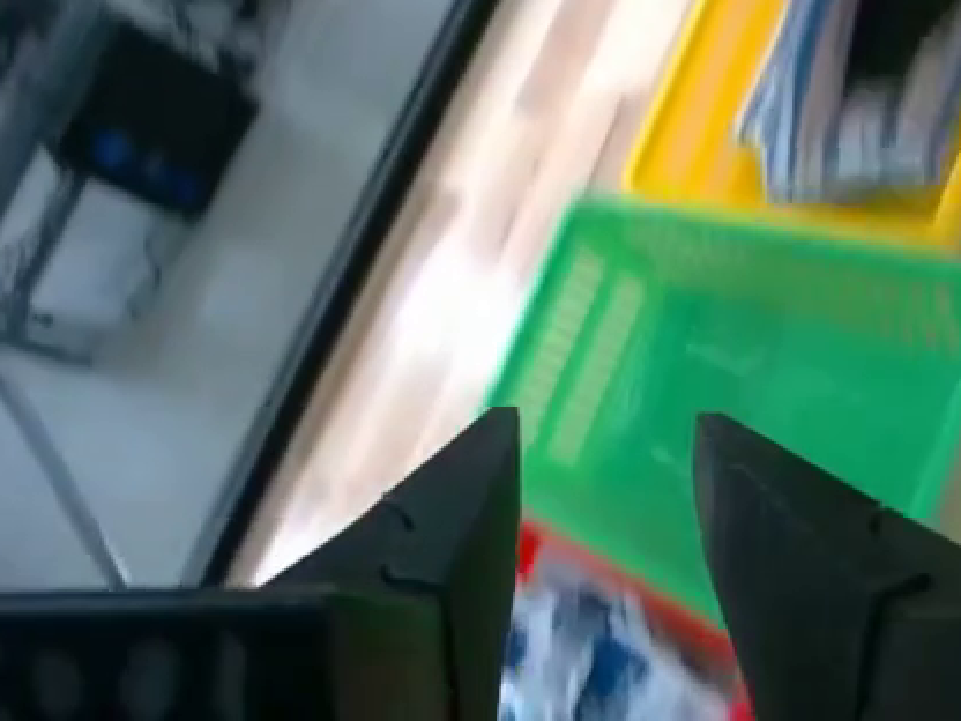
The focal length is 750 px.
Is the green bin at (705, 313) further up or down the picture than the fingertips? The green bin at (705, 313) is further up in the picture.
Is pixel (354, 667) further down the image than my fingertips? Yes.
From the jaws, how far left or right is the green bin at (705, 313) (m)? Lining my fingers up with the green bin at (705, 313) takes a sideways move of 0.054 metres to the right.
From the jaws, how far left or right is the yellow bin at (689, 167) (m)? Lining my fingers up with the yellow bin at (689, 167) takes a sideways move of 0.046 metres to the right.
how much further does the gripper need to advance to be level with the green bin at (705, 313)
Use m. In the gripper's forward direction, the gap from the tips to the green bin at (705, 313) measures 0.182 metres.
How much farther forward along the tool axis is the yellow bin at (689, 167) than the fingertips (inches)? The approach depth from the fingertips to the yellow bin at (689, 167) is about 7.6 inches.
